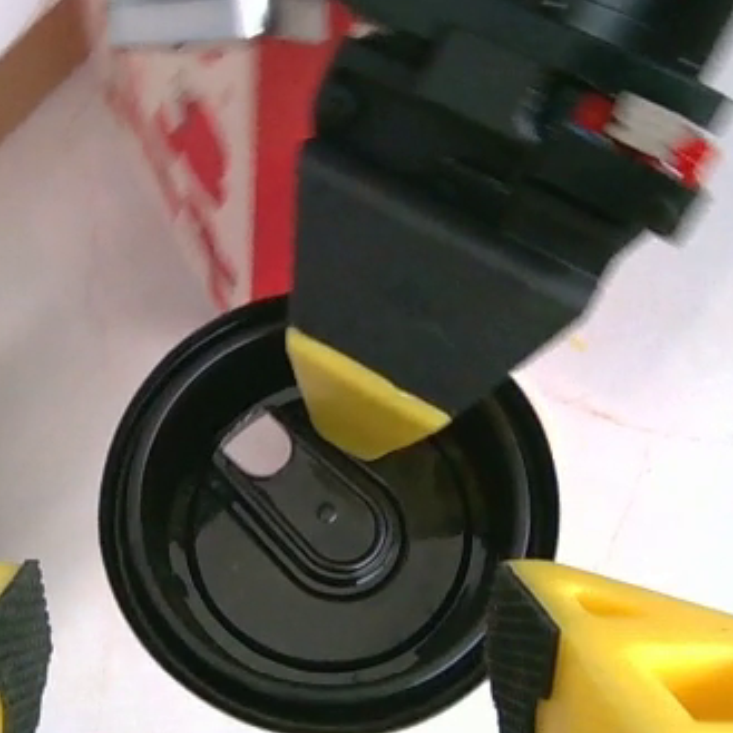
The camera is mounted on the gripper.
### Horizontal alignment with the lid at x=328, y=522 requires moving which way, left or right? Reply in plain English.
Pretty sure it's right.

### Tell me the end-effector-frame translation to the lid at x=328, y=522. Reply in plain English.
Go 1.4 cm right, 5.5 cm down and 7.6 cm forward.

